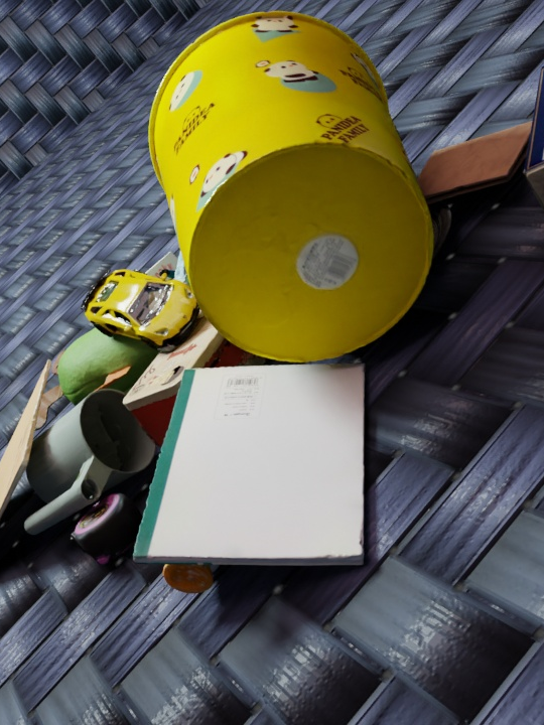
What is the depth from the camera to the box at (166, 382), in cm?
85.3
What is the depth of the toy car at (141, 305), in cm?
89.1
